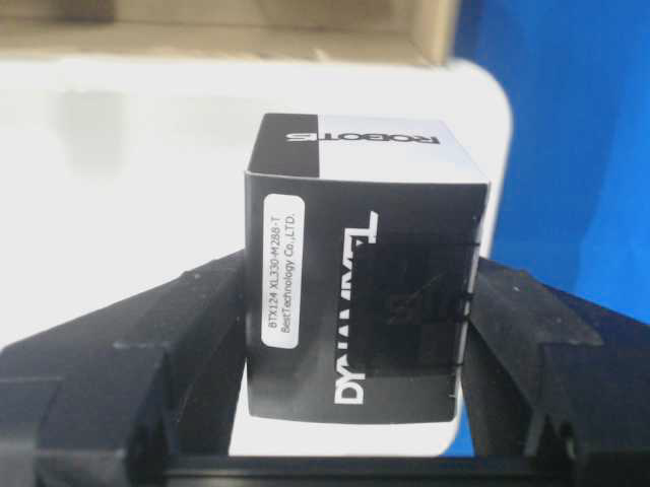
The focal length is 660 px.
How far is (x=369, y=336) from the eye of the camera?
0.426 feet

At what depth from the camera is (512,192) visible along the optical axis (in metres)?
0.33

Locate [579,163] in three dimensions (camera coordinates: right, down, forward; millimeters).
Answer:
(125, -43, 320)

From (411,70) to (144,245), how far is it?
161 millimetres

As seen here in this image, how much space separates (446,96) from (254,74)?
0.09 meters

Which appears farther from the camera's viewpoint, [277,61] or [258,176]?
[277,61]

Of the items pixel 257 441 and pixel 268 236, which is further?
pixel 257 441

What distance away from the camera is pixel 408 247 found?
12.2 centimetres

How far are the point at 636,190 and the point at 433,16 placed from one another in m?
0.15

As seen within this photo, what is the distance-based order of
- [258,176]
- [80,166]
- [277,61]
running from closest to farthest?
[258,176], [277,61], [80,166]

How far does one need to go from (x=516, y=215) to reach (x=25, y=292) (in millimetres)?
256

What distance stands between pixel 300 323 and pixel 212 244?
211 mm

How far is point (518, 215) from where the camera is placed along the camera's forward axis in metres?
0.33

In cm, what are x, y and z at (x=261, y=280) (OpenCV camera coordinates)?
(-1.1, 0.5, 12.6)

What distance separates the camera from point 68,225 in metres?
0.33

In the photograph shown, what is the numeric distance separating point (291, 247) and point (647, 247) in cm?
27.7

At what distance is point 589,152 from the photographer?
0.32 m

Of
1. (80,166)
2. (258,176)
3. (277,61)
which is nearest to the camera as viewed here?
(258,176)

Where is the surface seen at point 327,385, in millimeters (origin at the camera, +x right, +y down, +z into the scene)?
(1, 27, 135)

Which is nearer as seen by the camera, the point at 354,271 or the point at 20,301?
the point at 354,271

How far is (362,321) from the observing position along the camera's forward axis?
128 mm

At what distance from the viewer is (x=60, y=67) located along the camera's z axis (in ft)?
0.88

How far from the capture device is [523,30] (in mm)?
293
